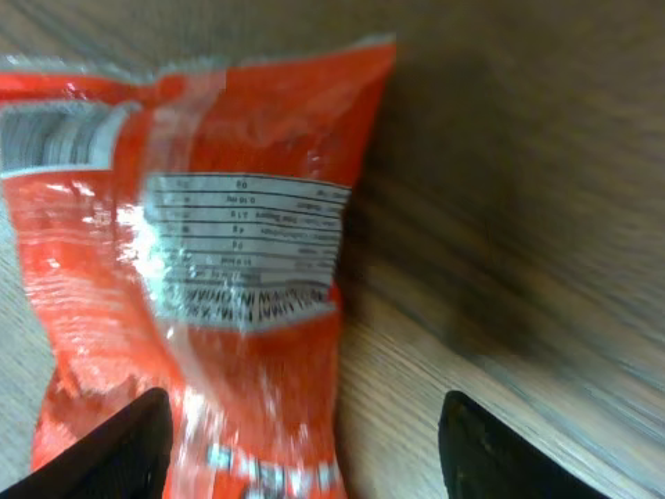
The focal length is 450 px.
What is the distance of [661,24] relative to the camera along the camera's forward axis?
0.098 metres

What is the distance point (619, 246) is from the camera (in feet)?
0.338

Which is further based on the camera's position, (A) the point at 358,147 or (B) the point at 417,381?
(B) the point at 417,381

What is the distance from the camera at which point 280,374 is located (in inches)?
3.55

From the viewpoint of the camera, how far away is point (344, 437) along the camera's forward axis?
0.126 meters

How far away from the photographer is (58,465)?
6.0 centimetres

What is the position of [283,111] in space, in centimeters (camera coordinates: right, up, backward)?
(-1.0, 2.7, -8.9)

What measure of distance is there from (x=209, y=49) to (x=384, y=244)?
0.077 meters

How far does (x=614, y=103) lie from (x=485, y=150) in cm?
2.8

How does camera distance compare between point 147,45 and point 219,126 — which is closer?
point 219,126

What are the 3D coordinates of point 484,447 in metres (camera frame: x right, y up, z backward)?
(0.024, -0.032, -0.073)

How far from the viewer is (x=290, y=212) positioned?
0.287 ft

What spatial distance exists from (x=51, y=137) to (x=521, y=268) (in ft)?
0.367

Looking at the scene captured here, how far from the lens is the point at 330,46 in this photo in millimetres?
119

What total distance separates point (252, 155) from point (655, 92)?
86 millimetres

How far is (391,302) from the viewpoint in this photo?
0.391 feet

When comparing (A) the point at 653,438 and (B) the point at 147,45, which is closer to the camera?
(A) the point at 653,438
